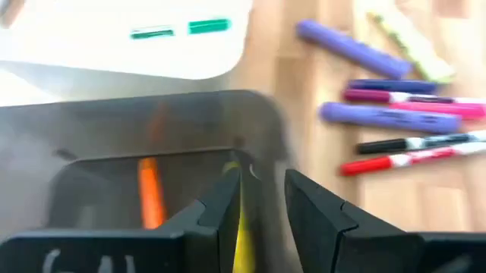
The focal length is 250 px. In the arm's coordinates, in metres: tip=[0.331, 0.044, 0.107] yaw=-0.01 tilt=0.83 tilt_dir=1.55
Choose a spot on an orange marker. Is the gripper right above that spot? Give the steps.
Orange marker: pixel (154, 214)
Spot straight below the gripper: (256, 219)
Offset right in the image ≈ -0.080 m
Offset up in the image ≈ 0.002 m
Image right, in the arm's axes = (cos(yaw), sin(yaw)) = (cos(-0.01), sin(-0.01)) = (1.000, -0.010)
Image up, in the arm's axes = (-sin(yaw), cos(yaw)) = (0.010, 1.000)
Move = offset right · image right + offset up · image up = -0.080 · (1.000, -0.010) + 0.002 · (0.010, 1.000) = (-0.080, 0.003) m
Target = tip + move = (0.331, 0.044) + (-0.080, 0.003) = (0.251, 0.047) m
Length of the move = √((-0.080)² + 0.003²) = 0.080 m
Lined up (within 0.02 m)? 0.080 ≥ 0.02, so no
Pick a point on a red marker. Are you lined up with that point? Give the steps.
Red marker: pixel (399, 160)
Spot straight below the gripper: (256, 219)
Offset right in the image ≈ 0.126 m
Offset up in the image ≈ 0.048 m
Image right, in the arm's axes = (cos(yaw), sin(yaw)) = (cos(-0.01), sin(-0.01)) = (1.000, -0.010)
Image up, in the arm's axes = (-sin(yaw), cos(yaw)) = (0.010, 1.000)
Move = offset right · image right + offset up · image up = 0.126 · (1.000, -0.010) + 0.048 · (0.010, 1.000) = (0.126, 0.047) m
Target = tip + move = (0.331, 0.044) + (0.126, 0.047) = (0.457, 0.091) m
Length of the move = √(0.126² + 0.047²) = 0.134 m
Lined up (within 0.02 m)? 0.134 ≥ 0.02, so no
